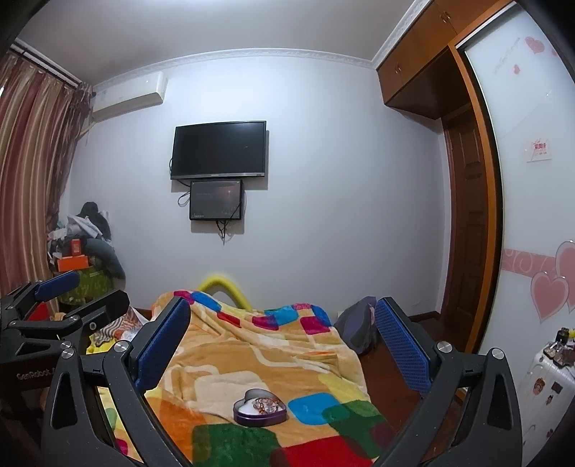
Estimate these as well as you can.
Is pixel (233,140) farther from the camera than the jewelry at (264,404), or is it the other way around?
Pixel (233,140)

Measured from the camera, is pixel (351,165) farther than the patchwork blanket at (252,359)?
Yes

Would you say the dark floor at (392,381) sits under 6 feet away from the camera?
Yes

If you stretched a string from the jewelry at (264,404) straight to the dark floor at (392,381), how long would it be? Roughly is fine. Say it as you would aloud.
Four feet

Distance of pixel (221,299) relative to pixel (351,165)? Roughly is fine. Say it as you would aloud.
Five feet

Can you tell how far pixel (221,299) is from the camera? Roughly is fine. Say it as you would aloud.
Five feet

Does pixel (108,314) appear deeper in the image than pixel (194,145)?
No

From the camera, how far is pixel (281,203)? Roughly is fine. Say it as you would aloud.
Five feet

